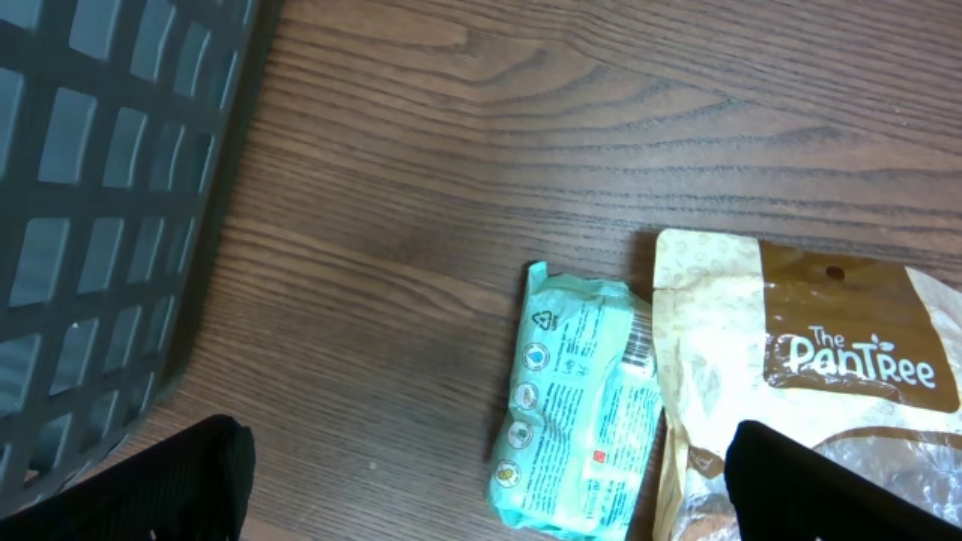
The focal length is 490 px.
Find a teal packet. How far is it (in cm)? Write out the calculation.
Position in the image: (576, 438)
Edges: (509, 392), (656, 420)
Apparent size = √((656 - 509)² + (420 - 392)²) = 150 px
Physical size ≈ 7.0 cm
Distance from the camera = focal length × physical size / apparent size = 490 × 7.0 / 150 = 22.9 cm
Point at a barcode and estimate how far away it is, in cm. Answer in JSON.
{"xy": [636, 358], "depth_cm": 22.7}
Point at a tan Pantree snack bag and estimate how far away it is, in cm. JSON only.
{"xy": [809, 338], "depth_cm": 19.3}
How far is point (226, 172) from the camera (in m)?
0.238
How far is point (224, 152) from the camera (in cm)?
22.8
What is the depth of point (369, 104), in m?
0.247
